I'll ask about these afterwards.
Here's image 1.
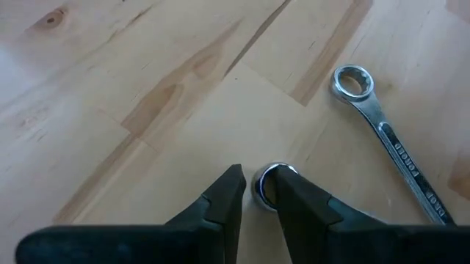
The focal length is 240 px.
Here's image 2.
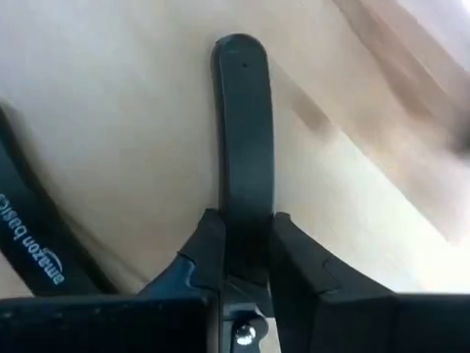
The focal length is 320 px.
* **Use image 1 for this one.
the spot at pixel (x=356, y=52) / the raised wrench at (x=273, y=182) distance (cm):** 10.5
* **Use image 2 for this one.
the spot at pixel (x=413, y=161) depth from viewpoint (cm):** 12.0
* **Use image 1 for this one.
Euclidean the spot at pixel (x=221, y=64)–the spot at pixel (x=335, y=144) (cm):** 7.8
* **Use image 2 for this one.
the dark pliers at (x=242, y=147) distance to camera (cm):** 9.5
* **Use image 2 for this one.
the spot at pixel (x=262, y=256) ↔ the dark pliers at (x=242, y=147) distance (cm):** 3.4
